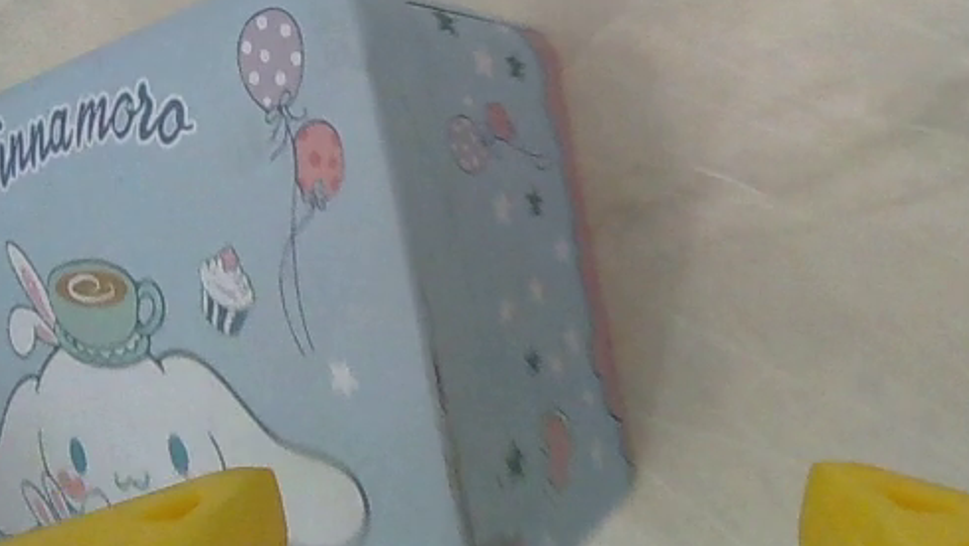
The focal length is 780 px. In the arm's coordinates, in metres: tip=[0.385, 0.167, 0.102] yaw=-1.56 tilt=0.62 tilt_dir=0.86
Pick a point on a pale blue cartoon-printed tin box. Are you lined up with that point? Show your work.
Pale blue cartoon-printed tin box: at (269, 234)
Going straight down, the gripper lands at: (733, 340)
Gap right in the picture: about -0.062 m
Gap up in the picture: about 0.029 m
Picture right, in the arm's axes = (cos(yaw), sin(yaw)) = (cos(-1.56), sin(-1.56)) = (0.011, -1.000)
Picture up, in the arm's axes = (-sin(yaw), cos(yaw)) = (1.000, 0.011)
Move = gap right * picture right + gap up * picture up = -0.062 * (0.011, -1.000) + 0.029 * (1.000, 0.011) = (0.028, 0.062) m
Target = tip + move = (0.385, 0.167) + (0.028, 0.062) = (0.413, 0.229) m
Distance to move = sqrt(0.028^2 + 0.062^2) = 0.068 m
Lined up (within 0.02 m)? 0.068 >= 0.02, so no
